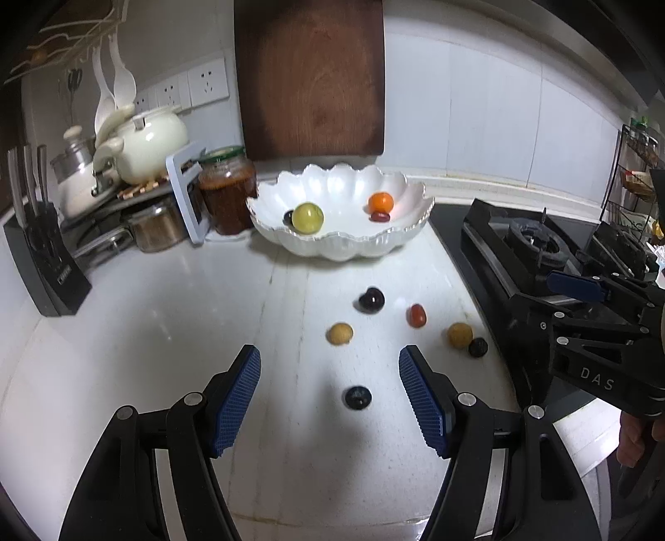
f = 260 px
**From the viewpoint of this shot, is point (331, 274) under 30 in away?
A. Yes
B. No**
A

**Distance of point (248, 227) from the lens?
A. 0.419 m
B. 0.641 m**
A

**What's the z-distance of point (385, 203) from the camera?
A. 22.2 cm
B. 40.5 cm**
B

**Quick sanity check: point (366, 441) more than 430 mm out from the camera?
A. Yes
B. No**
B

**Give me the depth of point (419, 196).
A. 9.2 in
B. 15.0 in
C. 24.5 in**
B

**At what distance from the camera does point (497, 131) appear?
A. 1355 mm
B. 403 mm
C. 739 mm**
B

